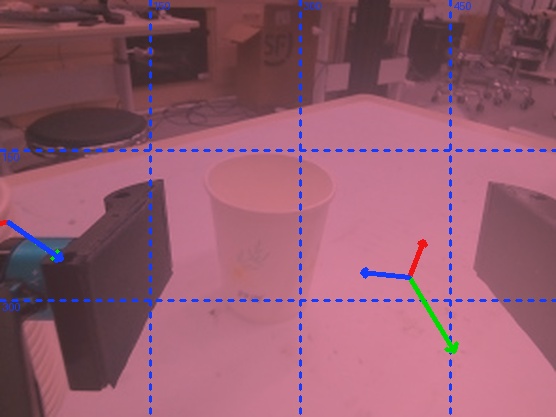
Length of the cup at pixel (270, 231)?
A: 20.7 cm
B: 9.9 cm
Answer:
B
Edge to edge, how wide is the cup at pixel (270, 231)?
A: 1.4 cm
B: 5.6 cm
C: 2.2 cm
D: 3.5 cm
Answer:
B
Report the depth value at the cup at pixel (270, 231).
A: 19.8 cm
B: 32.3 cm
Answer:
A
